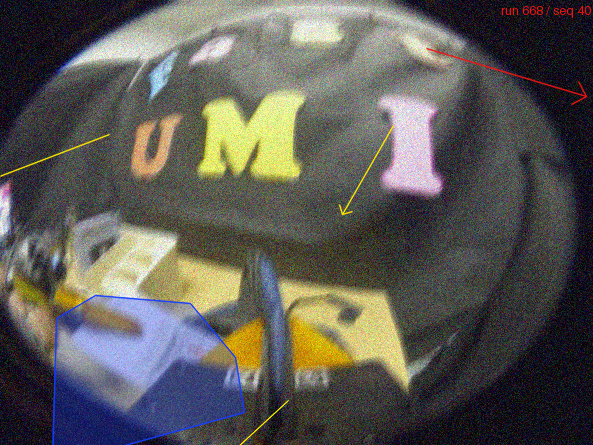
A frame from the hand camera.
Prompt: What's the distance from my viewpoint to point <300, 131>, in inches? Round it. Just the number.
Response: 20

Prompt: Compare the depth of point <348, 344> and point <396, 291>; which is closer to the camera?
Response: point <348, 344>

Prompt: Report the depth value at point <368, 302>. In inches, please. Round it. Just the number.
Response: 22

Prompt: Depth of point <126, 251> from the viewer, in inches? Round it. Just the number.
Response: 15

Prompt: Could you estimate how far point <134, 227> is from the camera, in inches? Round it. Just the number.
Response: 29

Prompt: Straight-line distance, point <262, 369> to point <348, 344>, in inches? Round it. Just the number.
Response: 16

